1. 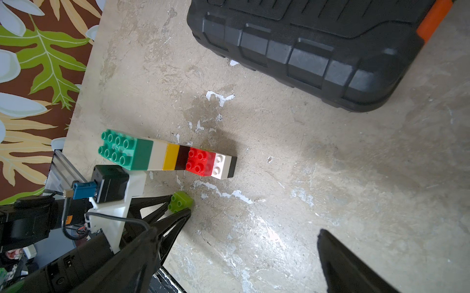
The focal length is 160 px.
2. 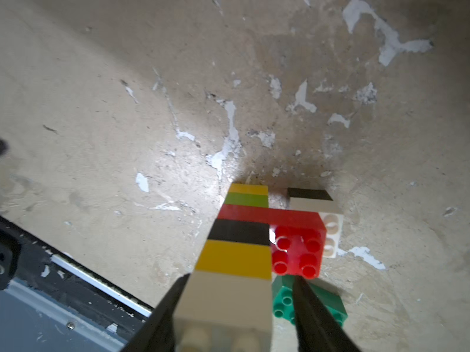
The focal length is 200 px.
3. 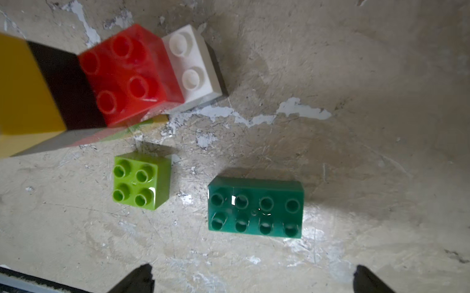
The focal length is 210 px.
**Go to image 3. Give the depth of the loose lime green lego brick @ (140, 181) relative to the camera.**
~5.6 inches.

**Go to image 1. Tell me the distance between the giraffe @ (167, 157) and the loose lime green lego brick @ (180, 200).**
~4.4 inches.

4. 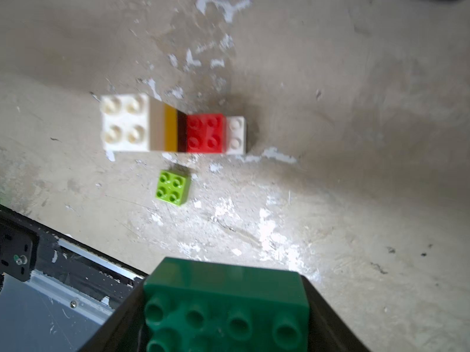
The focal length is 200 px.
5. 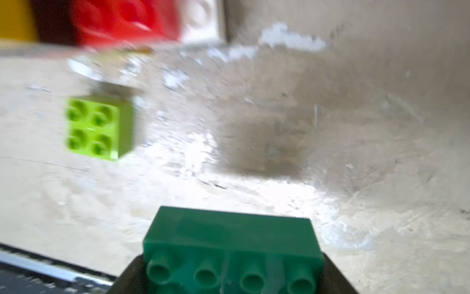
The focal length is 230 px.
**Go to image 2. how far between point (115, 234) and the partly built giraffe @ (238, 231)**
~6.4 inches.

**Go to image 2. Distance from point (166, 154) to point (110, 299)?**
~7.3 inches.

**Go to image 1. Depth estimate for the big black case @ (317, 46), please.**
~6.0 inches.

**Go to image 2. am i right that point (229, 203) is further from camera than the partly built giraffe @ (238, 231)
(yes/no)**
Yes.

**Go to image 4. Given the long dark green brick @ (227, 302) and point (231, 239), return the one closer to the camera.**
The long dark green brick @ (227, 302).

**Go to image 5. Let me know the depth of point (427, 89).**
~5.1 inches.

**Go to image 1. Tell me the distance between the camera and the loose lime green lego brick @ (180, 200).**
~11.2 inches.

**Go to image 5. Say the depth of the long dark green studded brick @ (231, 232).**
~3.5 inches.

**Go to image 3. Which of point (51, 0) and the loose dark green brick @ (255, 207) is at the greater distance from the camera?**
Point (51, 0).

